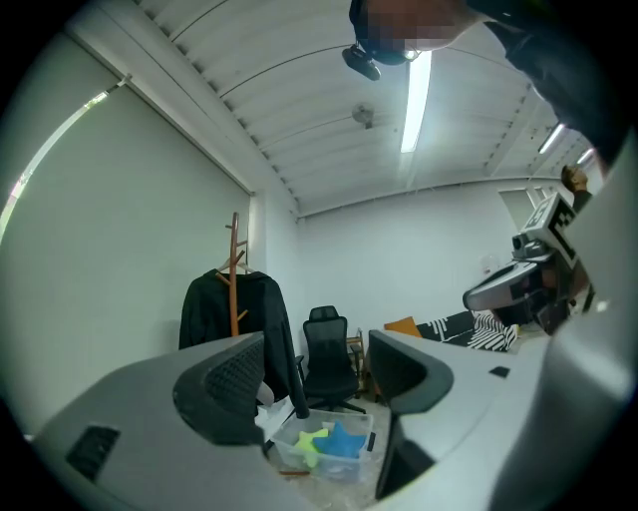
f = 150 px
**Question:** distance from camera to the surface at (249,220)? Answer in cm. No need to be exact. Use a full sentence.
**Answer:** The distance from the camera to the surface at (249,220) is 167 centimetres.

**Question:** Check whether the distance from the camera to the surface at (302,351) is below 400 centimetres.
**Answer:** Yes

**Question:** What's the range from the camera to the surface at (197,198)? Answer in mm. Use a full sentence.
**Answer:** In this image, the depth of the surface at (197,198) is roughly 997 millimetres.

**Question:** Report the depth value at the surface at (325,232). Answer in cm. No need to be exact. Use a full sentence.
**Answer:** The z-distance from the camera to the surface at (325,232) is 256 centimetres.

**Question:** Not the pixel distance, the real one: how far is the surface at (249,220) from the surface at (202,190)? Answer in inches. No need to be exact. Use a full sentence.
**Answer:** The direct distance between the surface at (249,220) and the surface at (202,190) works out to 26 inches.

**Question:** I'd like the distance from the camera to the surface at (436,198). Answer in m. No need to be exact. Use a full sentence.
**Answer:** The depth of the surface at (436,198) is 2.20 metres.

